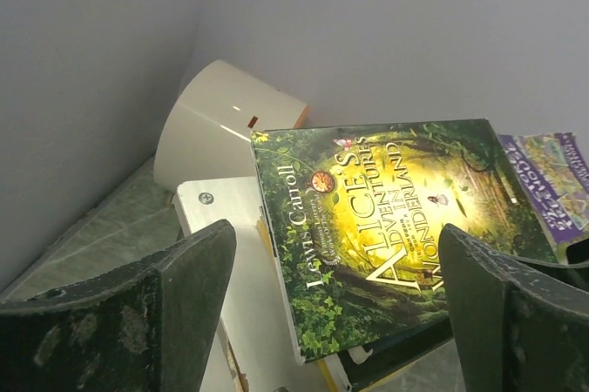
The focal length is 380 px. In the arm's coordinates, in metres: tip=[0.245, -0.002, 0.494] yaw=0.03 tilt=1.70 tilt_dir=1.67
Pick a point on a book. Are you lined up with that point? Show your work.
Book: at (367, 185)
Going straight down, the gripper lands at: (235, 361)
Error right in the picture ≈ 0.045 m
Error up in the picture ≈ 0.099 m
Picture right, in the arm's axes = (cos(yaw), sin(yaw)) = (cos(0.03), sin(0.03)) = (1.000, 0.030)
Picture up, in the arm's axes = (-sin(yaw), cos(yaw)) = (-0.030, 1.000)
Move = error right · picture right + error up · picture up = 0.045 · (1.000, 0.030) + 0.099 · (-0.030, 1.000) = (0.042, 0.100) m
Goal = tip + move = (0.245, -0.002) + (0.042, 0.100) = (0.287, 0.098) m
Length of the move = √(0.042² + 0.100²) = 0.108 m
Lined up (within 0.02 m)? 0.108 ≥ 0.02, so no
